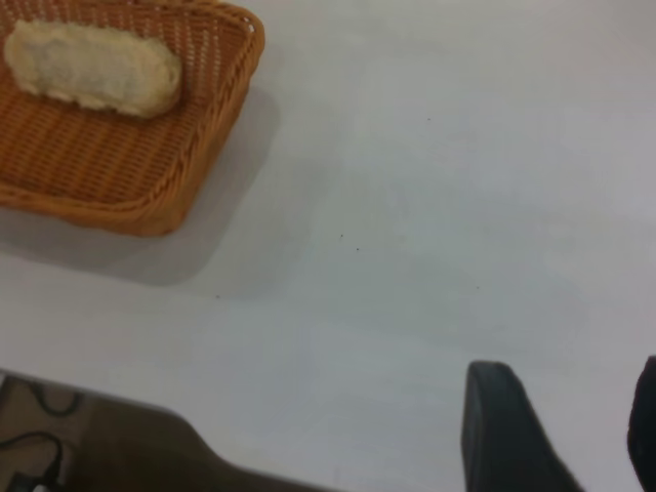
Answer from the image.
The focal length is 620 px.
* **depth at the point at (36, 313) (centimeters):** 45
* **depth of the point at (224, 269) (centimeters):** 46
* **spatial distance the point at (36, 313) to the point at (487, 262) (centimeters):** 33
